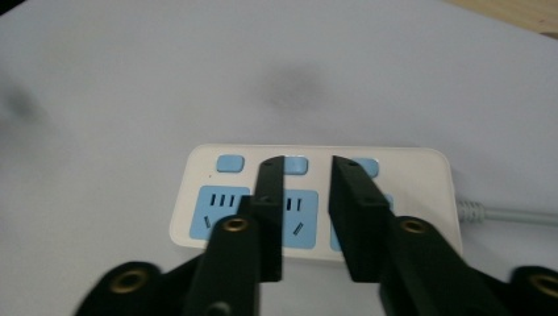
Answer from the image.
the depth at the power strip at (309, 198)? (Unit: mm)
About 169 mm.
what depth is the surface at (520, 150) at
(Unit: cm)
About 18.5 cm.
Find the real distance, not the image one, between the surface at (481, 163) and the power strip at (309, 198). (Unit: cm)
About 11.7 cm.
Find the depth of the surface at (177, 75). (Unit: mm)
About 279 mm.
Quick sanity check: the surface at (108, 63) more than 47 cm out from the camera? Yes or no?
No.
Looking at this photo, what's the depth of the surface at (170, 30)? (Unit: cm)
About 31.3 cm.
